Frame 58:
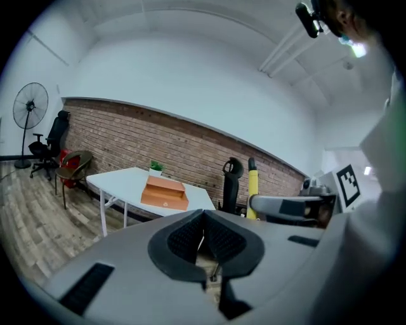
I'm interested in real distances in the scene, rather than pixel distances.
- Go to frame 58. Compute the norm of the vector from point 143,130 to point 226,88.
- Roughly 1180 millimetres.
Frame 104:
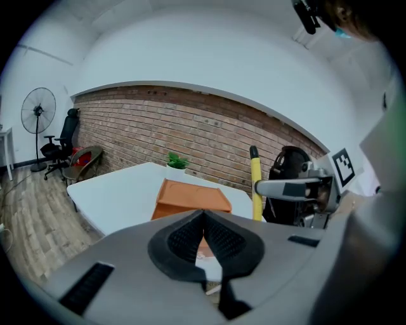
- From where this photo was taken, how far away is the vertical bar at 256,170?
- Roughly 154 millimetres.
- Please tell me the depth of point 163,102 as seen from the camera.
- Roughly 780 millimetres.
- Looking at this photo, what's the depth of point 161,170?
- Roughly 648 millimetres.
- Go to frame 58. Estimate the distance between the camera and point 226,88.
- Roughly 1038 millimetres.
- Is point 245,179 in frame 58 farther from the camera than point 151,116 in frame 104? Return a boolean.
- True
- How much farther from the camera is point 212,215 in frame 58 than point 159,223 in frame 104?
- 27 millimetres.
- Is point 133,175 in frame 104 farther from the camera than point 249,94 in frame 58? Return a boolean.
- False
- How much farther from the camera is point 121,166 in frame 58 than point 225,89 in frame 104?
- 398 millimetres.
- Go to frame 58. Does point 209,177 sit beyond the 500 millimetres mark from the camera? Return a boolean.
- True
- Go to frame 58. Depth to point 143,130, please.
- Roughly 1036 millimetres.
